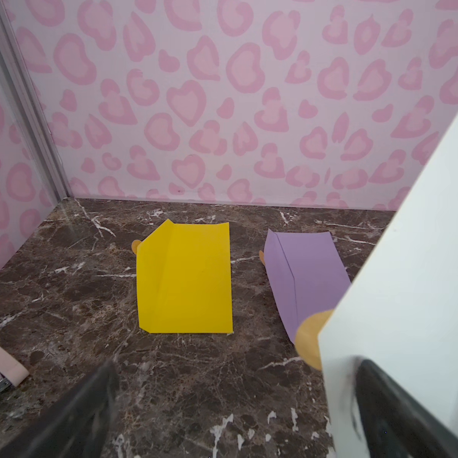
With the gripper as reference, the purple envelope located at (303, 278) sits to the right.
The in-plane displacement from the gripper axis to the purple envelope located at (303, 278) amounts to 0.115 m right and 0.172 m down.
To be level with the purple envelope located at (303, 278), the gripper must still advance 0.280 m.
